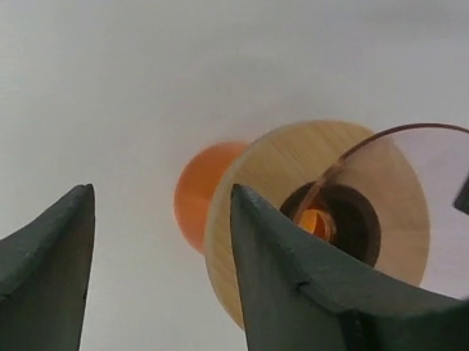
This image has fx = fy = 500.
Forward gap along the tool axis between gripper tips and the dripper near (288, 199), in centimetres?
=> Close to 5.1 cm.
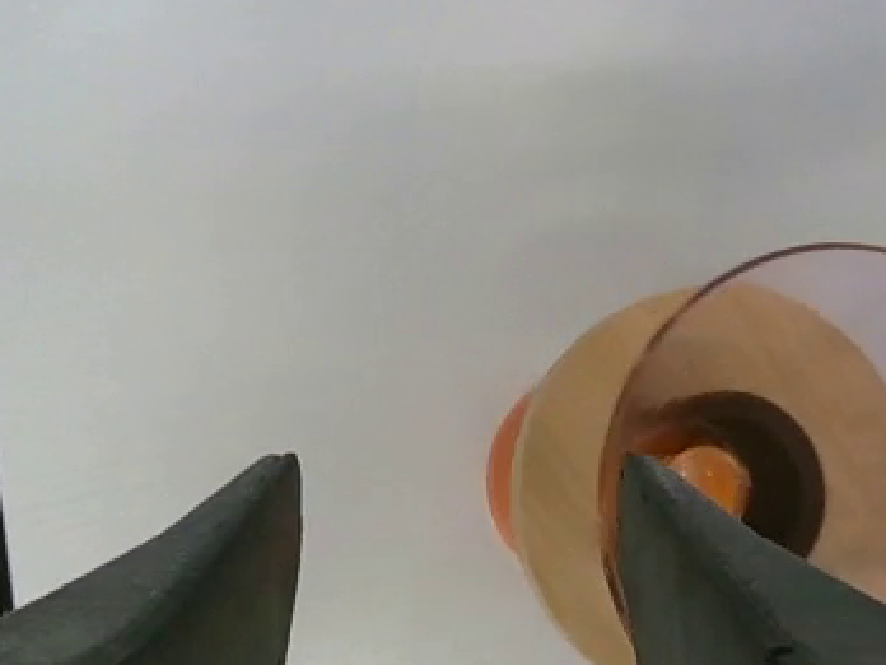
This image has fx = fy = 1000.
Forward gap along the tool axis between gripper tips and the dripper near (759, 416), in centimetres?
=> Close to 8.6 cm.
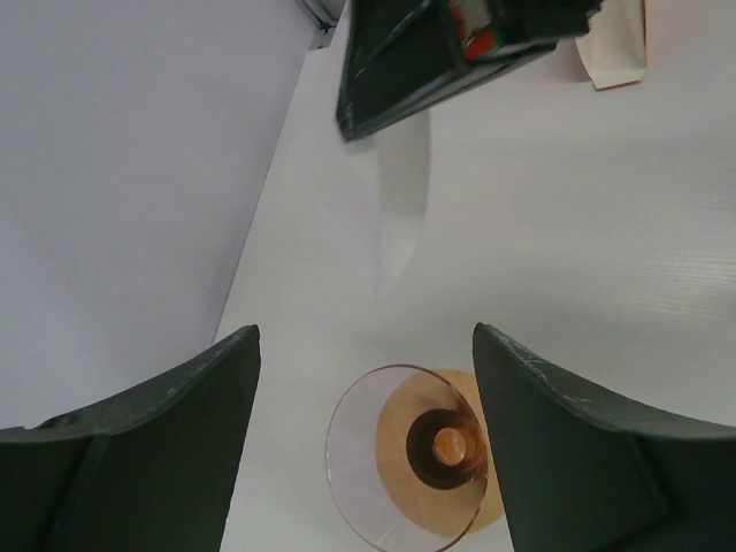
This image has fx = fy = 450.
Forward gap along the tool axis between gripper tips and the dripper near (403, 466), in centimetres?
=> Close to 3.1 cm.
